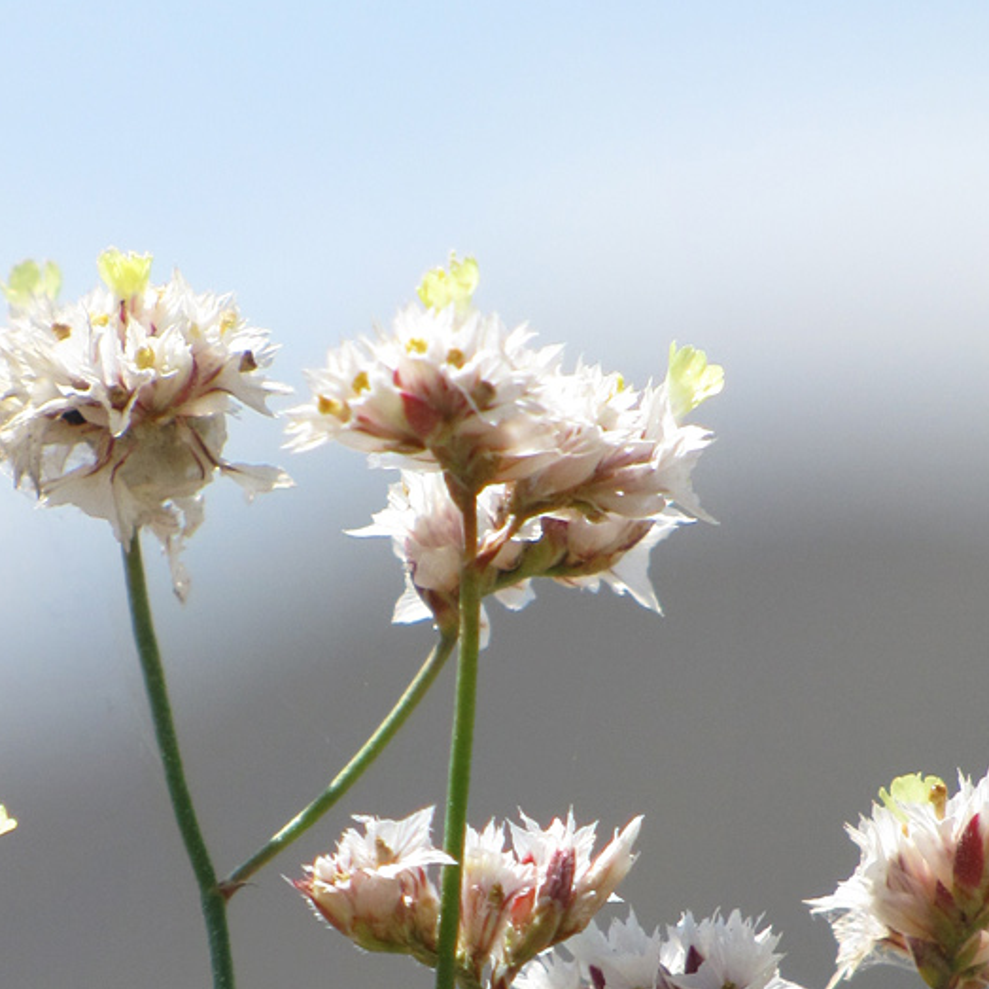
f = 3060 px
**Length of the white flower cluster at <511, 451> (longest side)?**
~21 mm

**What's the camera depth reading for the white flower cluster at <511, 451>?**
~155 mm

